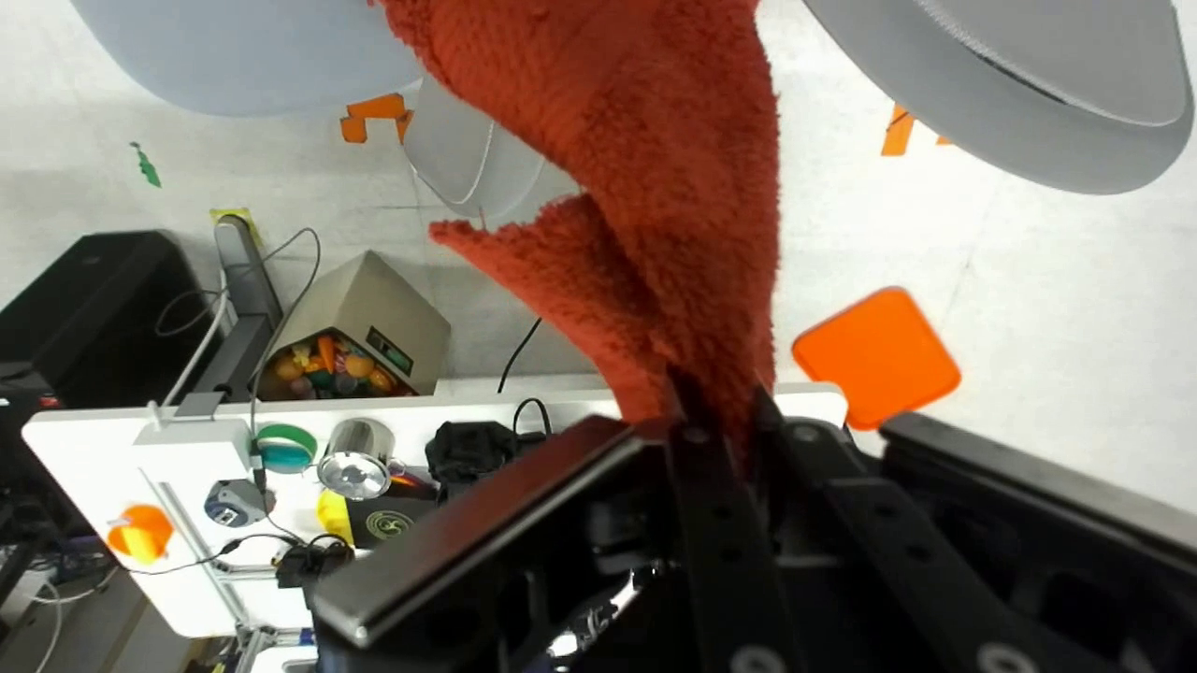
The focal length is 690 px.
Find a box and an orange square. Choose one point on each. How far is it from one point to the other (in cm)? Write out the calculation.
Box: at (397, 312), depth ≈ 147.4 cm
Orange square: at (879, 354), depth ≈ 157.6 cm
Gap across the image ≈ 108.0 cm
Depth gap = 157.6 - 147.4 = 10.2 cm
Distance = √(gap across the image² + depth gap²) = √(108.0² + 10.2²) = 108.5 cm
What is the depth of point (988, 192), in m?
1.359
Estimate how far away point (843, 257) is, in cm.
145.4
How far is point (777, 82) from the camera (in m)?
1.242
